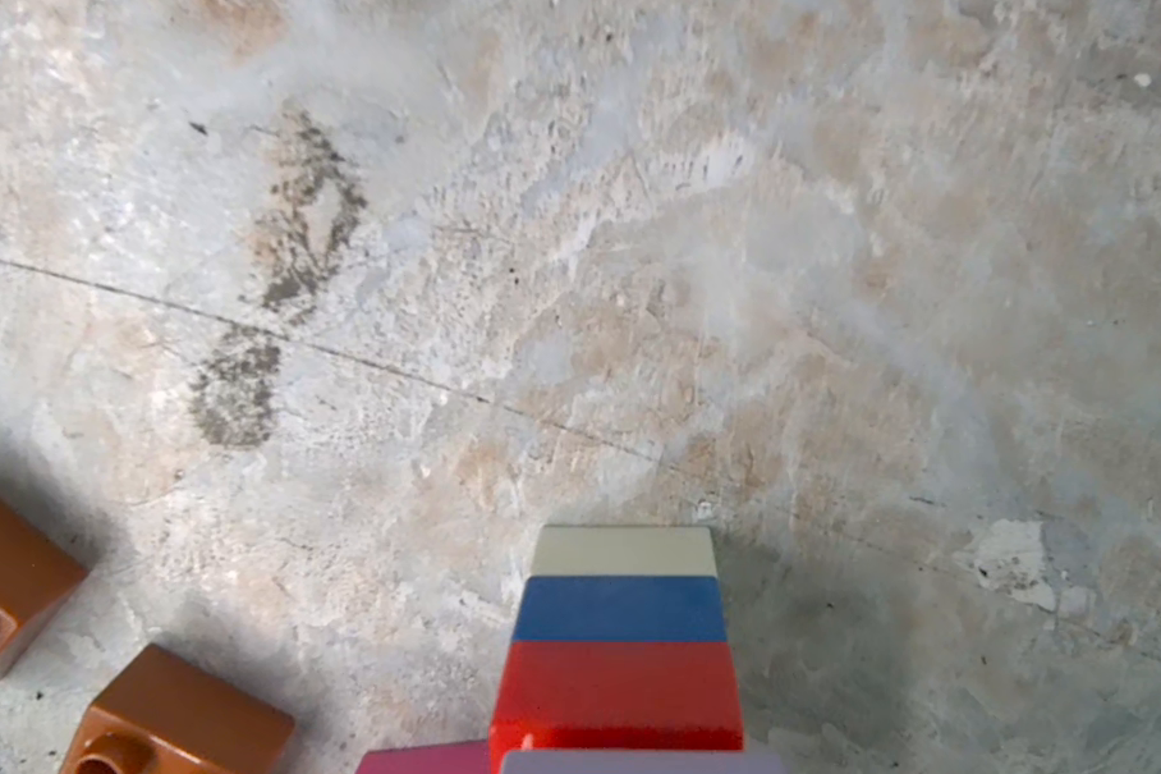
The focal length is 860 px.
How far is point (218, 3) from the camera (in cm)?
13.3
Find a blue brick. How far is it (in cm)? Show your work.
Pixel: (642, 609)
Opposite edges: (519, 608), (721, 608)
Size in pixels = 721 - 519 = 202 px
Actual size ≈ 3.1 cm
Distance = focal length · actual size / size in pixels = 860 · 3.1 / 202 = 13.2 cm
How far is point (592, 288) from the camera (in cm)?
14.6
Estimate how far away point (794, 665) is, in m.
0.166
